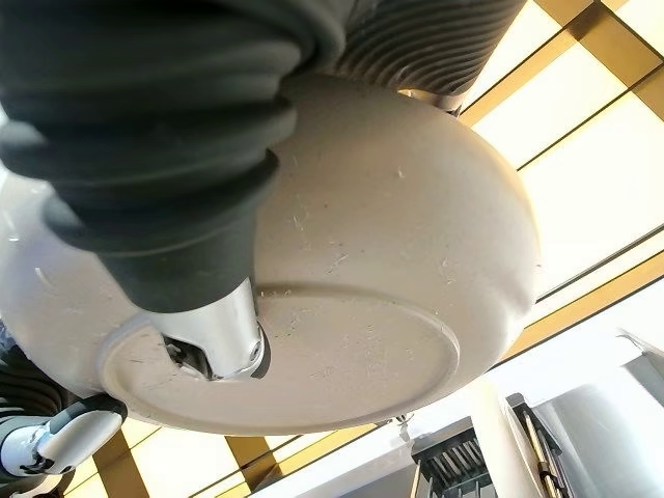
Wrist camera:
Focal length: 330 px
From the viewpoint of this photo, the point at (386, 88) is 3.2 in away.
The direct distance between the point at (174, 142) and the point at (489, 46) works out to 2.8 in.
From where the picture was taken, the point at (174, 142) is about 1.9 in away.
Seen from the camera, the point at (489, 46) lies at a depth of 2.9 in.
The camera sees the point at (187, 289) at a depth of 2.9 in.
